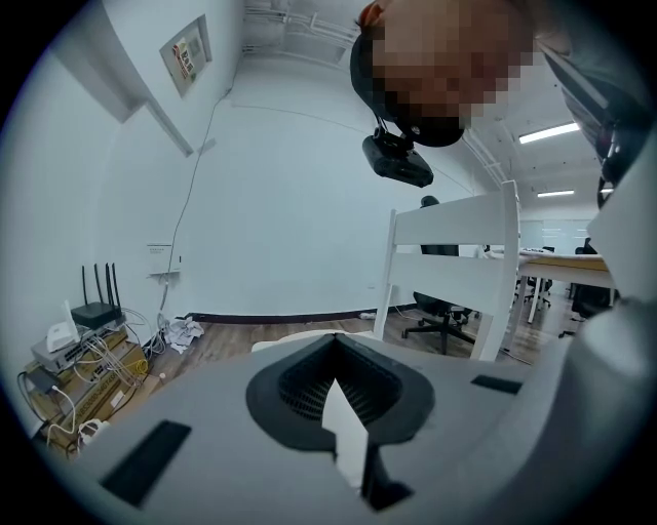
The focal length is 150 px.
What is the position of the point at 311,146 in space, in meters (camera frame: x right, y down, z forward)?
(-0.167, -1.044, 1.208)

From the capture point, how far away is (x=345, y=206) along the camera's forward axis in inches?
53.79

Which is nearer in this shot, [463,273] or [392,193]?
[463,273]

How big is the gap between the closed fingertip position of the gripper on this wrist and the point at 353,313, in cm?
147.5

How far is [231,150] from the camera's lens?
99.3 centimetres

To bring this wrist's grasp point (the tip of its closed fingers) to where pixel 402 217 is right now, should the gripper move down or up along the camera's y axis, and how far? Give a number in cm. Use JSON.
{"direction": "up", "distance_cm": 18.4}

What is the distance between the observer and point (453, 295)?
27.5 centimetres

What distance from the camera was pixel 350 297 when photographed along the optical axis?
1.475 meters

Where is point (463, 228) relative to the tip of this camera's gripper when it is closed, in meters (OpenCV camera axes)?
(0.267, -0.123, 0.150)

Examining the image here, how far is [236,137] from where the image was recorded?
989 millimetres

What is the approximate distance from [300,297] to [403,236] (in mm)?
1078

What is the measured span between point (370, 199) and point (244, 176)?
3.752 feet

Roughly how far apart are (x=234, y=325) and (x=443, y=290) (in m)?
1.411

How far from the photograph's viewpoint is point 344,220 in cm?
137.7

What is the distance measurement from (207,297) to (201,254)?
35.2cm

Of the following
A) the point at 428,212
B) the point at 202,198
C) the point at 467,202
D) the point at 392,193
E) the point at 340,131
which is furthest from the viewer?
the point at 392,193

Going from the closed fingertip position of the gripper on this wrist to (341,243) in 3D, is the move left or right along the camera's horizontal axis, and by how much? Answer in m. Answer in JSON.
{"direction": "right", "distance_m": 0.093}

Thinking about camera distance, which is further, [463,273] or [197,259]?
[197,259]

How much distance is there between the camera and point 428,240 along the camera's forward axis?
0.341m

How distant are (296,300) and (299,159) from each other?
1.233 m

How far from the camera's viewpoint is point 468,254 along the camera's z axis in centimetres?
222.2

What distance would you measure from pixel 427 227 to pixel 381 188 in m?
1.357

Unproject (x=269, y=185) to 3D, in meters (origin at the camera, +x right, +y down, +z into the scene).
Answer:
(-0.489, -0.620, 1.134)

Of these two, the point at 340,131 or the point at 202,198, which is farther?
the point at 340,131

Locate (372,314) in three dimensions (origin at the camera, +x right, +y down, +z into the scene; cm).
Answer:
(42.4, 53.5, 149.7)

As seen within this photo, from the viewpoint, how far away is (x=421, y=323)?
1.289 m

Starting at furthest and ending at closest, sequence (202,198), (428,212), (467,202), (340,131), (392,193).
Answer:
(392,193)
(340,131)
(202,198)
(428,212)
(467,202)
